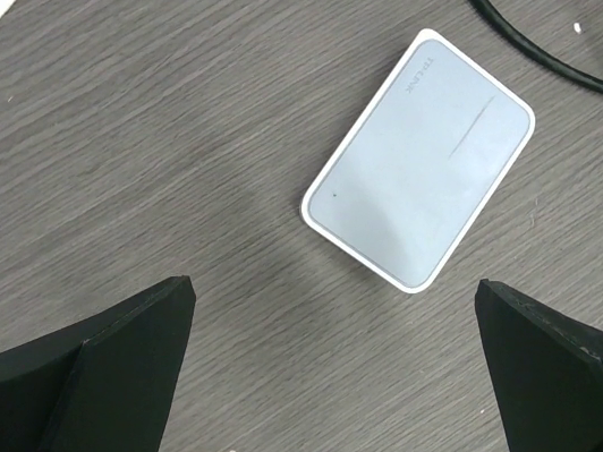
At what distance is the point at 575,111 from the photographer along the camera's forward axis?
24.0cm

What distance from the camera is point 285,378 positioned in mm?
236

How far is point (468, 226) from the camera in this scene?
8.49 inches

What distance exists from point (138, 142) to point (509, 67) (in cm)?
18.3

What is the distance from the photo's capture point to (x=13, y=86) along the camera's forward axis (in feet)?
0.74

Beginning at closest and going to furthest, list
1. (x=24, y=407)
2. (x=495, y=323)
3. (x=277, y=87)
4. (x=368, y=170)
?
(x=24, y=407) → (x=495, y=323) → (x=368, y=170) → (x=277, y=87)

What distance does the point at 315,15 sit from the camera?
0.23 metres

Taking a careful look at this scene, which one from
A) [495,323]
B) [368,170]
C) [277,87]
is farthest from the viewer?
[277,87]

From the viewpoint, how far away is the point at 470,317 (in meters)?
0.24

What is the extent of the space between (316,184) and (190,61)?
0.273 feet

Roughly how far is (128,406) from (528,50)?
23.4 cm

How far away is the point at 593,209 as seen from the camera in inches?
9.51

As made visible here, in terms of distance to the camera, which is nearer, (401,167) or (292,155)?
(401,167)

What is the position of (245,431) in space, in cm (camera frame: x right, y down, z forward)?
(-2.6, 9.8, 23.5)

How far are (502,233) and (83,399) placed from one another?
207 millimetres

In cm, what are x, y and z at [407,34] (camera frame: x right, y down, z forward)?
(5.2, -9.3, 23.5)

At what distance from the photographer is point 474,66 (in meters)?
0.21

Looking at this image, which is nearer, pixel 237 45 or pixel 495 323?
pixel 495 323

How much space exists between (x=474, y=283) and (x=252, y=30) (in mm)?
163

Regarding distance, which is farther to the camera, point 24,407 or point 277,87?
point 277,87

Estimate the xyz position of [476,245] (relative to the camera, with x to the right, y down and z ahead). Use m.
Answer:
(0.088, 0.010, 0.239)

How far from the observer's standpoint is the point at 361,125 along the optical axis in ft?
0.70

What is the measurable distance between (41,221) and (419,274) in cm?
17.1
